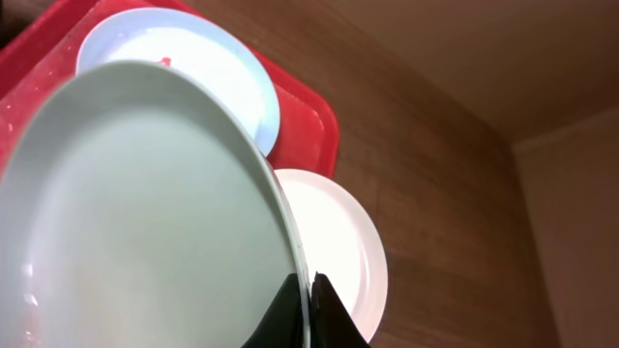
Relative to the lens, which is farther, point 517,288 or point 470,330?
point 517,288

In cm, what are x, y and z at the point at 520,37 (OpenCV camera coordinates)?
(36.5, -23.2, 53.0)

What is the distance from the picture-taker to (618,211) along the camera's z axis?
0.576 metres

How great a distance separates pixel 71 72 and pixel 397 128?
1.406 feet

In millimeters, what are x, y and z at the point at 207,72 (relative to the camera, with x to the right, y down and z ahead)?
(-107, -108, 337)

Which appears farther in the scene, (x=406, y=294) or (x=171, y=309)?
(x=406, y=294)

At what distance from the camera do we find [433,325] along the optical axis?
1.317 ft

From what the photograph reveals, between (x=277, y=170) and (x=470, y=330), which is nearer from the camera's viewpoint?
(x=277, y=170)

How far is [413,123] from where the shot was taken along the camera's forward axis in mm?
550

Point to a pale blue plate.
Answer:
(146, 213)

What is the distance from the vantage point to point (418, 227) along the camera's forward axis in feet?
1.488

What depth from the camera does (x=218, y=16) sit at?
379mm

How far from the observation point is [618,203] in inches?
22.79

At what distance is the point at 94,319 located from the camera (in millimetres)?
142

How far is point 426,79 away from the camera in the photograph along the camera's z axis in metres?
0.636

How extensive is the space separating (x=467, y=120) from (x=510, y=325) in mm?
406

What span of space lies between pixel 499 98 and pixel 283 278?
2.343ft

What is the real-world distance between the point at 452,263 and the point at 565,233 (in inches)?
13.40
